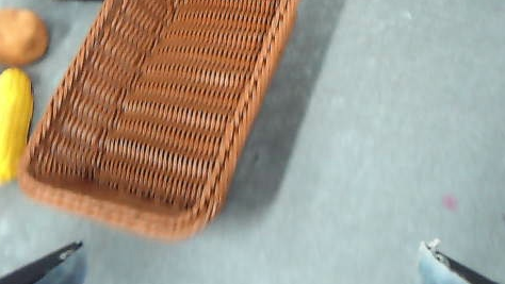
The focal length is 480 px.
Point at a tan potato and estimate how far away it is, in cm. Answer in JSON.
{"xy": [10, 36], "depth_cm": 51.3}
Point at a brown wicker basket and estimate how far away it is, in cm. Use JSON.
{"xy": [137, 142], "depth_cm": 45.1}
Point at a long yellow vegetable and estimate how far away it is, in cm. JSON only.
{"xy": [6, 113], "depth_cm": 47.9}
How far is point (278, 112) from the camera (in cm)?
42.8
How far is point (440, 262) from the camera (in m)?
0.120
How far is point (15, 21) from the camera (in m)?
0.518
